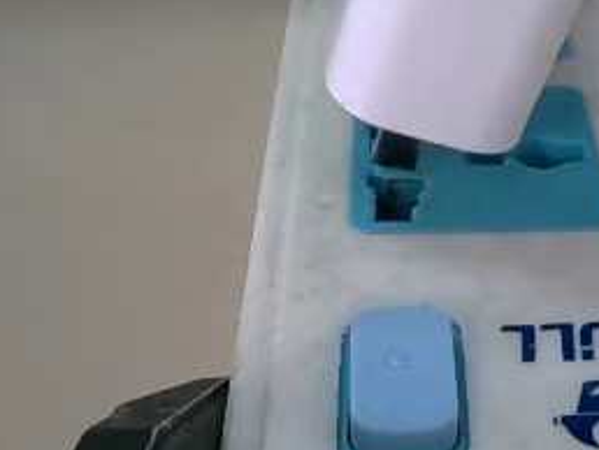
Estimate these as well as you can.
Of pixel x=437, y=100 and pixel x=135, y=446, the one sitting further away is pixel x=437, y=100.
In the real scene, pixel x=523, y=270 and pixel x=586, y=80 are separated by 4 centimetres, point to point.
As the crow flies, pixel x=135, y=446 to pixel x=414, y=309 is 3 centimetres.
Between pixel x=586, y=80 and pixel x=270, y=332, the one closer to the camera is pixel x=270, y=332.
Pixel x=523, y=270 is at a depth of 10 centimetres.
Seen from the camera, pixel x=296, y=314 lies at a depth of 10 centimetres.
The depth of pixel x=414, y=309 is 9 centimetres.
The distance from pixel x=437, y=100 to pixel x=270, y=332 is 3 centimetres.
